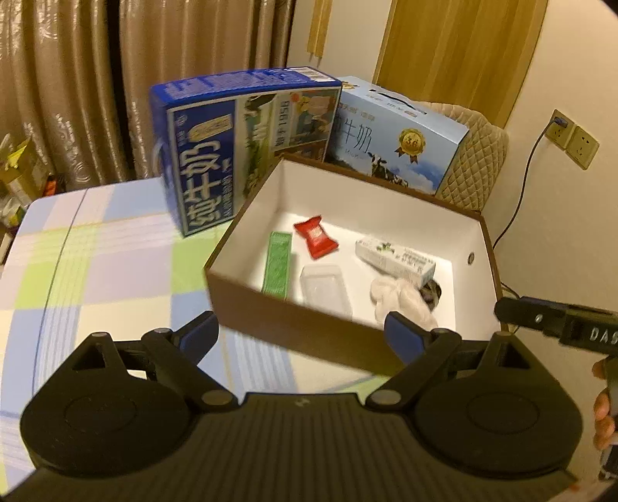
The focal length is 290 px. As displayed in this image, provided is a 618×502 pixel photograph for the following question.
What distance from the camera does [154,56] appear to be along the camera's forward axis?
974 mm

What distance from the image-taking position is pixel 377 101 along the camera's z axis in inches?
17.08

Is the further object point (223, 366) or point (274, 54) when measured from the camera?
point (274, 54)

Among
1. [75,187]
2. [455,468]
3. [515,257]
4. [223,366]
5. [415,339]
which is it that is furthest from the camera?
[75,187]

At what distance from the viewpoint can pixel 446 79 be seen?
537 mm

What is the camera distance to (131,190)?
0.493 metres

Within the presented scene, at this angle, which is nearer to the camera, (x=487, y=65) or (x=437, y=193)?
(x=437, y=193)

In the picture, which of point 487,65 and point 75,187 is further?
point 75,187

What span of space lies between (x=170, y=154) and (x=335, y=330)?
0.927ft

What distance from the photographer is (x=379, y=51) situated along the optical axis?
0.482 meters

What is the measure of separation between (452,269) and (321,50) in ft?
2.401

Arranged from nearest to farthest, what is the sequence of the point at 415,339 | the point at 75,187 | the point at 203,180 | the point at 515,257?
the point at 415,339 < the point at 203,180 < the point at 515,257 < the point at 75,187

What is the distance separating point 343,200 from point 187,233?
255 mm

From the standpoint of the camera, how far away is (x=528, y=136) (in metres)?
0.607

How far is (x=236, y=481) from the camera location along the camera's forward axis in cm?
3.6

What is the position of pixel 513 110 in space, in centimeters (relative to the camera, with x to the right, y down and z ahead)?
(64.7, -41.5, 63.4)

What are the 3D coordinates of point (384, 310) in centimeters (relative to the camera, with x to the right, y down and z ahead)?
(10.8, 8.5, 36.4)

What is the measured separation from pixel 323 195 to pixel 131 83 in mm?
1167

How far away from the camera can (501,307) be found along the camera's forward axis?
17.5 centimetres

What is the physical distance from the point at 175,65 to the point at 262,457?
1415 millimetres

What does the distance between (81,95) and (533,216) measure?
1.831 meters

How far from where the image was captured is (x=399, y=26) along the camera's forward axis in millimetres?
427

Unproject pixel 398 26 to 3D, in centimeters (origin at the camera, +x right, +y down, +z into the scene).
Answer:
(19.2, -43.5, 42.8)
